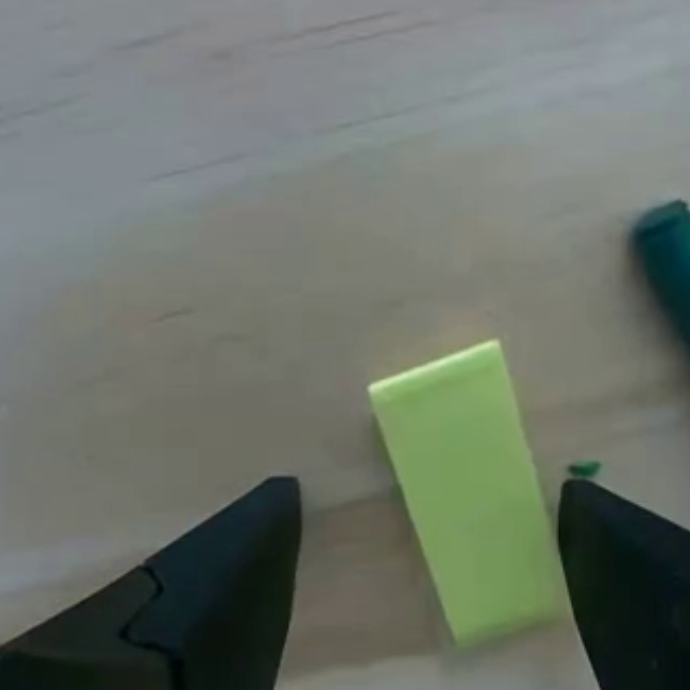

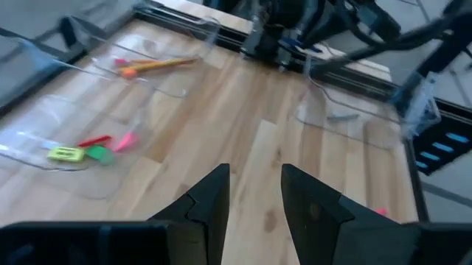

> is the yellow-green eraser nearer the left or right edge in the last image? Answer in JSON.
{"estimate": "left"}
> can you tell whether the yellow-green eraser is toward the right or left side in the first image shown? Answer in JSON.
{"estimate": "right"}
